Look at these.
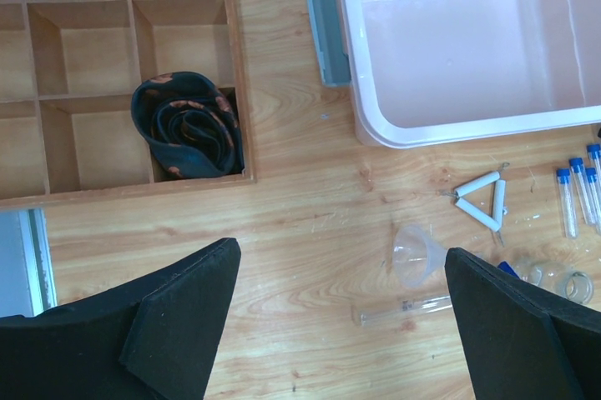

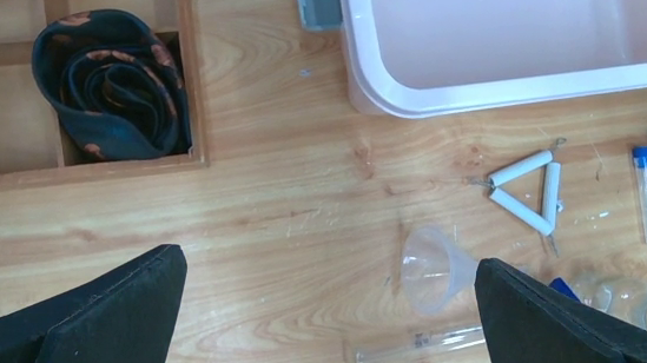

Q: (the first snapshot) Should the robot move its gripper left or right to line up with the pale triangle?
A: right
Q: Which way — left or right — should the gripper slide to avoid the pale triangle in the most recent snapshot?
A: left
